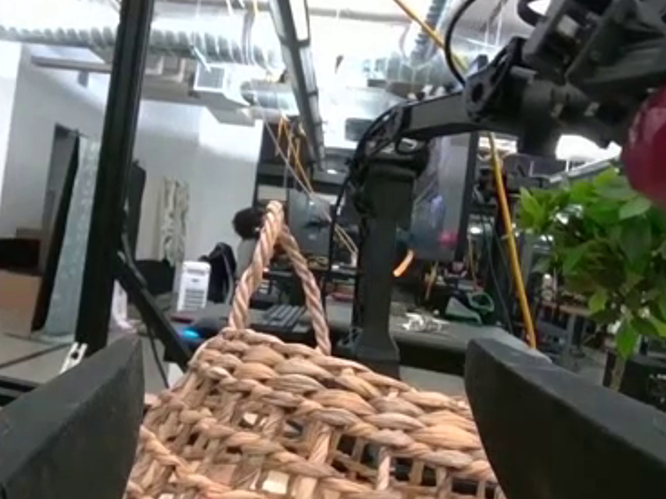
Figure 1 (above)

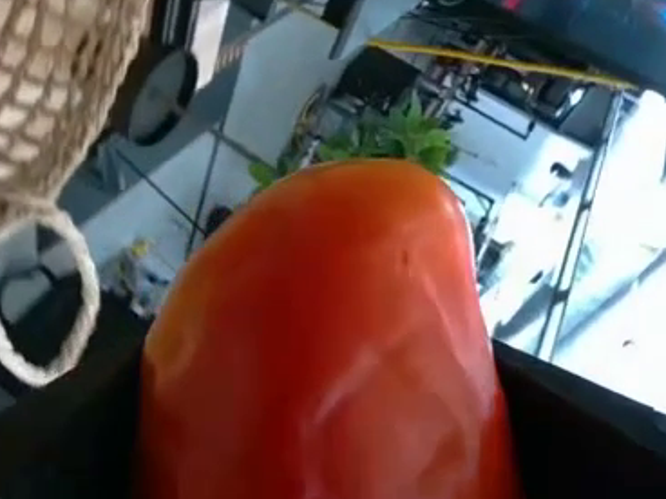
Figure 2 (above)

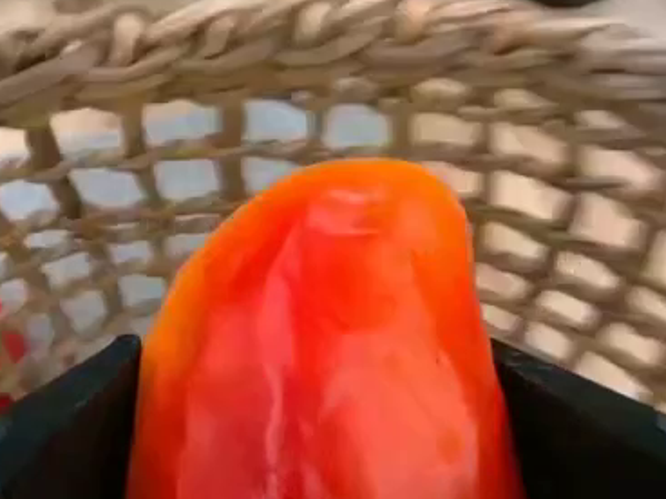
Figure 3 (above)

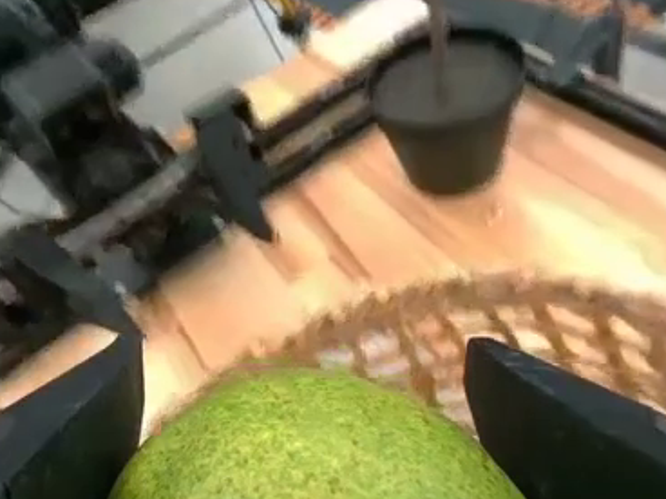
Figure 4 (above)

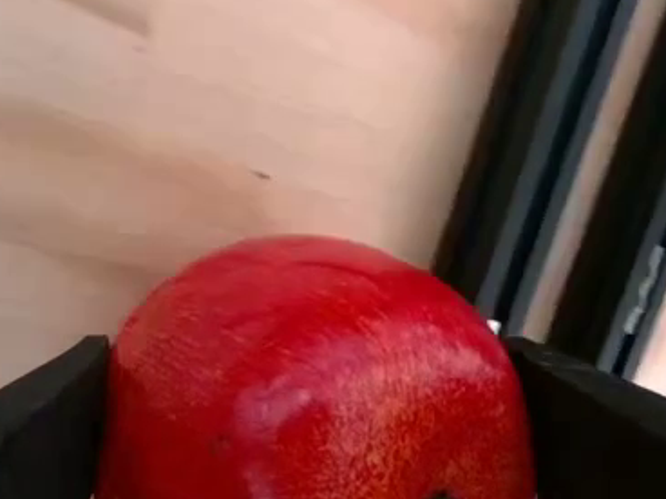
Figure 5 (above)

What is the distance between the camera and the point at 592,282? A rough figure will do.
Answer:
0.2 metres
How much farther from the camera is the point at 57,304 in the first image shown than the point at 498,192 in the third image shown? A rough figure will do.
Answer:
4.5 metres
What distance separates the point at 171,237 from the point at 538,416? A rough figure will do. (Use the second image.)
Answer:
3.7 metres
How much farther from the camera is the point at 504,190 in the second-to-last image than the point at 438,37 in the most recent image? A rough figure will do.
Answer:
0.4 metres
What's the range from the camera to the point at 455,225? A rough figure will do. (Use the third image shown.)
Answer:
0.1 metres
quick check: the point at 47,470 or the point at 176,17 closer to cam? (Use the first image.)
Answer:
the point at 47,470
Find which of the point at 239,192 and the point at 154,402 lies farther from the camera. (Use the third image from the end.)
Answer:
the point at 239,192
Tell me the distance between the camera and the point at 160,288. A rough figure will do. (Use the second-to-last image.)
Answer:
0.5 metres
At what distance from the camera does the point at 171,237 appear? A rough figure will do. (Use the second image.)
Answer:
3.7 metres
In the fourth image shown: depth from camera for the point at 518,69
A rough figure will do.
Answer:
0.5 metres
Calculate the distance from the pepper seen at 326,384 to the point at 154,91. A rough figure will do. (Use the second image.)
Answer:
0.6 metres
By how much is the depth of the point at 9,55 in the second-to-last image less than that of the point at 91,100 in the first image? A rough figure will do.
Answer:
5.4 metres
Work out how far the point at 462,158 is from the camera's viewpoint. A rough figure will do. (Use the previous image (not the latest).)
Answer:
0.5 metres
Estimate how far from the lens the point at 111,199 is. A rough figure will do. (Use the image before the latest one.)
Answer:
0.3 metres
